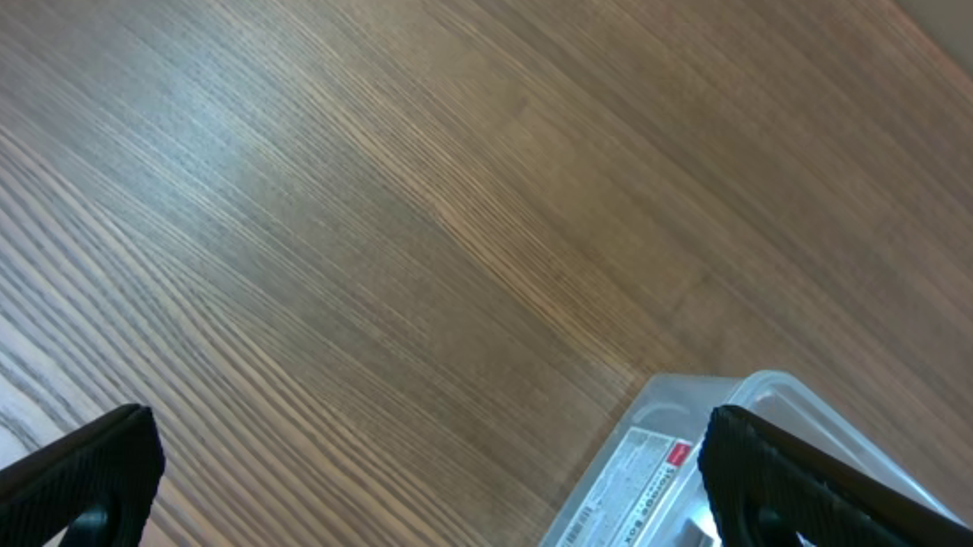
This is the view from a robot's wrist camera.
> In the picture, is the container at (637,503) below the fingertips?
yes
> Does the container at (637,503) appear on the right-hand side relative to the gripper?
yes
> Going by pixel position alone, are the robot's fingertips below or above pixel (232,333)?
below
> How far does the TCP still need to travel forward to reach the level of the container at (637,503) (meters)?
0.116 meters
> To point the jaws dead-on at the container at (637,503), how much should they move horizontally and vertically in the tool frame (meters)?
right by 0.096 meters; down by 0.164 meters
